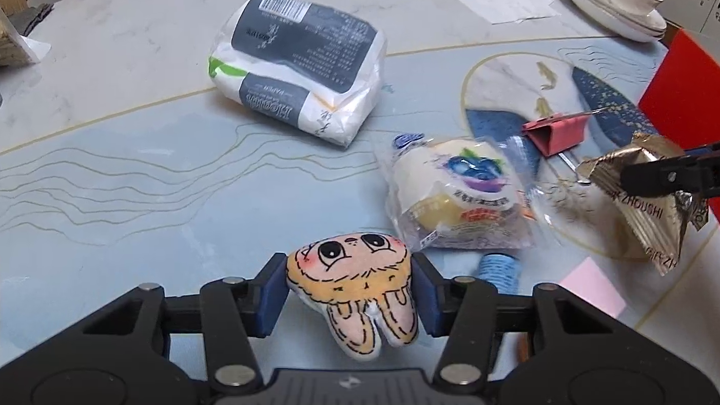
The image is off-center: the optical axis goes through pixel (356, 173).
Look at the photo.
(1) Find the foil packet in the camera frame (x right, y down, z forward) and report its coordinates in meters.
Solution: (0.176, 0.030, 0.163)
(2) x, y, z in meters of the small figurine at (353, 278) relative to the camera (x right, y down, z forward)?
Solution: (0.002, 0.039, 0.135)
